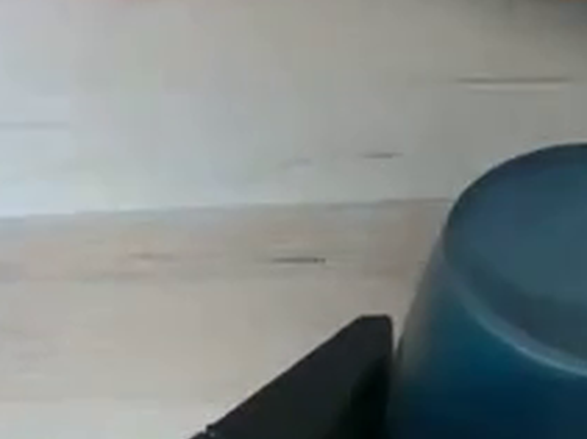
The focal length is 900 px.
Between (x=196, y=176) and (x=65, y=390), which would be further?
(x=65, y=390)

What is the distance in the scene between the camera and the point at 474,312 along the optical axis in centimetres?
7.7

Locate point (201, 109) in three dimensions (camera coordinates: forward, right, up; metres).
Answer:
(0.107, -0.010, 0.012)

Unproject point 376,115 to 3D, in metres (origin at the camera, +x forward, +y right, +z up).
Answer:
(0.102, 0.010, 0.012)

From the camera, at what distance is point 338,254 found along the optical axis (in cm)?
11.4

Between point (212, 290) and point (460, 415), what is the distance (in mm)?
50

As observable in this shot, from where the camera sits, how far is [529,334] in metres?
0.074

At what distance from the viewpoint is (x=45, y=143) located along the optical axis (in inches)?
4.51

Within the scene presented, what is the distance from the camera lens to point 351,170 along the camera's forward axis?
10.7 centimetres

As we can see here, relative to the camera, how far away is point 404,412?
0.086 metres

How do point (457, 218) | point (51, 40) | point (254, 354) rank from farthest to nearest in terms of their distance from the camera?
1. point (254, 354)
2. point (51, 40)
3. point (457, 218)

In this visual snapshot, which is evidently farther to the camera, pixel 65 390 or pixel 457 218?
pixel 65 390

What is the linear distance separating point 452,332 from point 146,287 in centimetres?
5.5

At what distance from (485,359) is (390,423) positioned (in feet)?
0.058

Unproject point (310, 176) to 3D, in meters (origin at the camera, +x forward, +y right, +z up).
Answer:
(0.109, 0.002, 0.005)

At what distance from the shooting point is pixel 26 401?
0.142 meters

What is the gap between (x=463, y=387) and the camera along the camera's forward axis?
7.8 centimetres

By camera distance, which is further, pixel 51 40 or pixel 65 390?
pixel 65 390

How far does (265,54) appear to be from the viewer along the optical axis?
0.101 metres

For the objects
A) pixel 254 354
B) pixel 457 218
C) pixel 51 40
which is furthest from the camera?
pixel 254 354

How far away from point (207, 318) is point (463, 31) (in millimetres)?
53

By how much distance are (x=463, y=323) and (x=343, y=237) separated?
37mm

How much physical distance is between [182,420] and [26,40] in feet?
0.192
